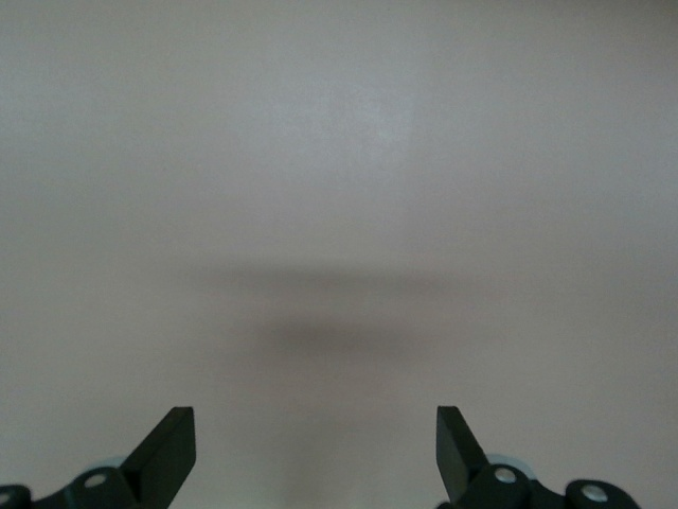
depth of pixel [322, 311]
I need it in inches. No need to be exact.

22 inches

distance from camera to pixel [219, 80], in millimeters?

516 millimeters

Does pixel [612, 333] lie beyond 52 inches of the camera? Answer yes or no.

No

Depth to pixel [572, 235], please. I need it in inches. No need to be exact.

21 inches

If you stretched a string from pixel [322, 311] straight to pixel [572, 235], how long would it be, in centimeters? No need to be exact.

35 centimeters

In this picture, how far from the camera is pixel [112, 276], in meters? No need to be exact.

0.56 meters

